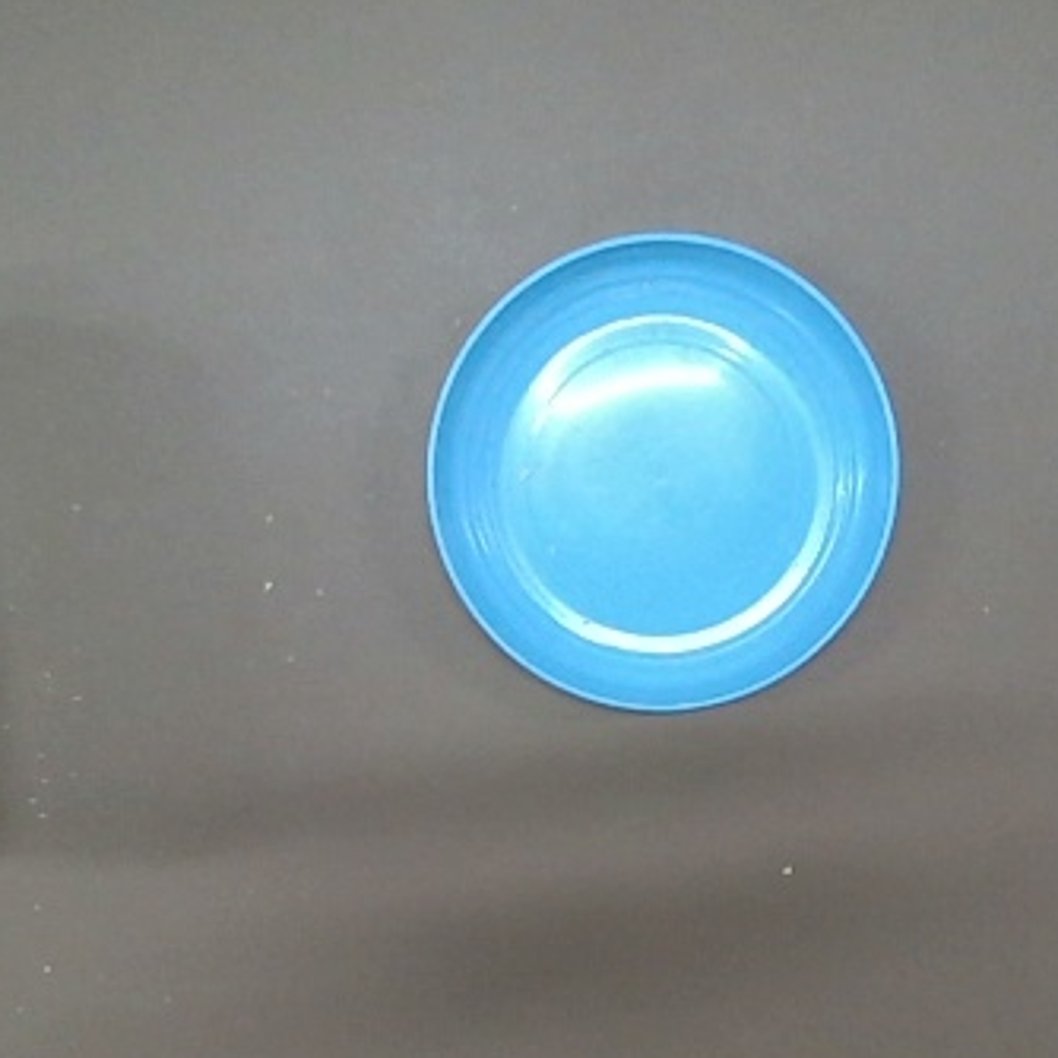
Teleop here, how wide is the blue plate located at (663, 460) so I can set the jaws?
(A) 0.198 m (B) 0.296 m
(A)
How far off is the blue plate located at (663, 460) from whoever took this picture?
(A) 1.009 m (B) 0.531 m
(B)
